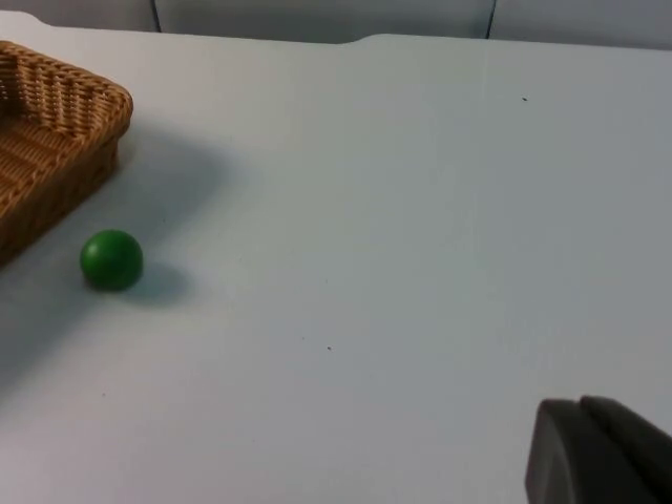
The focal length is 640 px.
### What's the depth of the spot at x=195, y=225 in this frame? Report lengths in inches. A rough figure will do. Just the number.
21

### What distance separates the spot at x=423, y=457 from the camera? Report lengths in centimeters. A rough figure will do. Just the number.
41

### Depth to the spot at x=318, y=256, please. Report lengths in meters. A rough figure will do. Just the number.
0.52

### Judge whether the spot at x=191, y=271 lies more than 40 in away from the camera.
No

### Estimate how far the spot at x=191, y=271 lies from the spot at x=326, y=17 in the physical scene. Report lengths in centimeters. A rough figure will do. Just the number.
43

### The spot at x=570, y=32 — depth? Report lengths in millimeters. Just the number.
787

